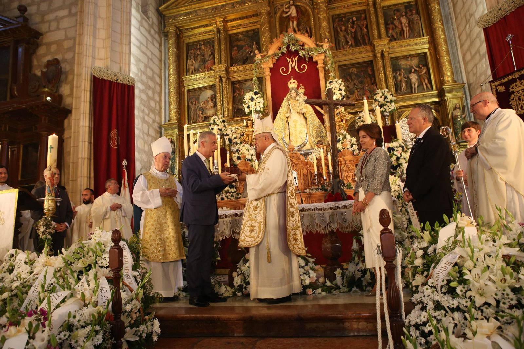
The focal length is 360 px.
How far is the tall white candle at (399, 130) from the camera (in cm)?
535.2
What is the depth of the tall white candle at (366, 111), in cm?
513.3
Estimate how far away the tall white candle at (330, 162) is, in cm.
588.3
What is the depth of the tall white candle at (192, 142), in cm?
597.1
